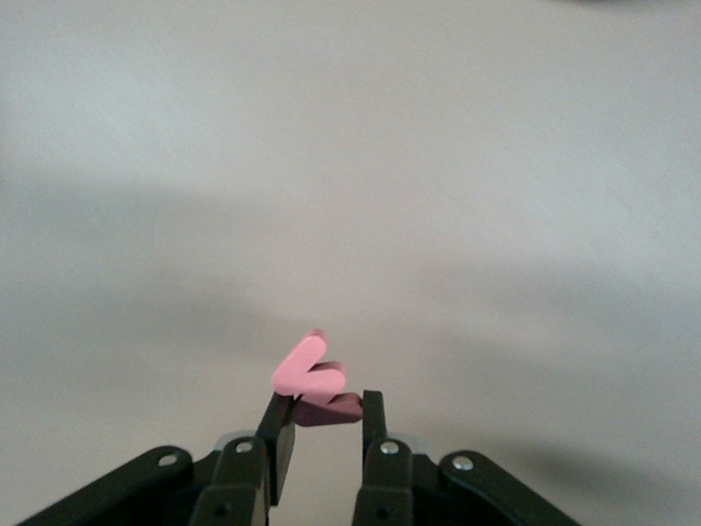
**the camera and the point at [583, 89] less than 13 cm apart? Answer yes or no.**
no

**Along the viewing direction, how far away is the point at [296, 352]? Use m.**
0.145 m

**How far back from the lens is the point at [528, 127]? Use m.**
0.268 m

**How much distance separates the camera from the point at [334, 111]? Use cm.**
26.8 cm

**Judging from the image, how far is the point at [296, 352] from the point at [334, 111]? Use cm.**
17.7 cm

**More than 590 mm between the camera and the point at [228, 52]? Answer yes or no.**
no

